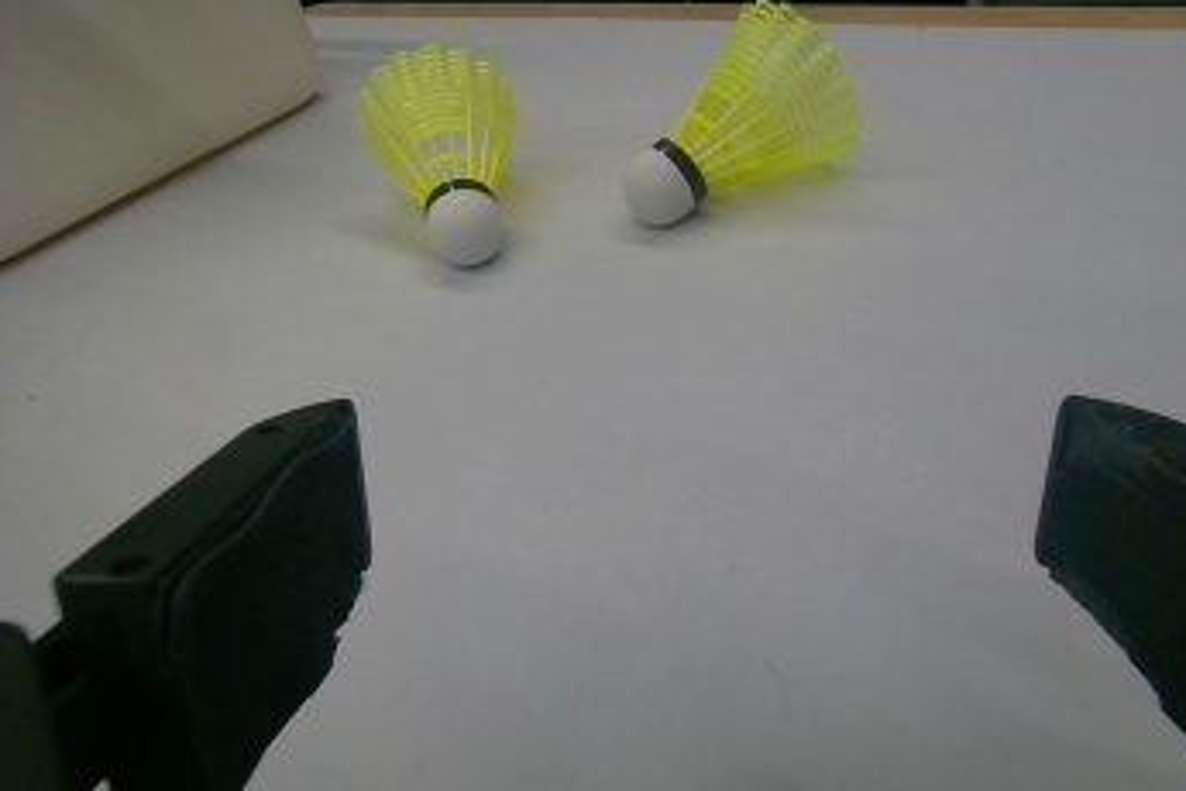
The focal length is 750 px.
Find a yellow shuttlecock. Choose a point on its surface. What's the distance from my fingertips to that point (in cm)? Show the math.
Where the fingertips would meet: pixel (697, 421), depth ≈ 11.2 cm
Yellow shuttlecock: pixel (434, 104), depth ≈ 27.2 cm
Forward = object depth - fingertip depth = 27.2 - 11.2 = 16.0 cm
Right of the fingertips ≈ -8.3 cm
Down from the fingertips ≈ -10.6 cm
Distance = √(forward² + right² + down²) = √(16.0² + (-8.3)² + (-10.6)²) = 20.9 cm
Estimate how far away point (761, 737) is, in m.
0.13
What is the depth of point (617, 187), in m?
0.30
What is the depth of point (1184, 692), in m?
0.07
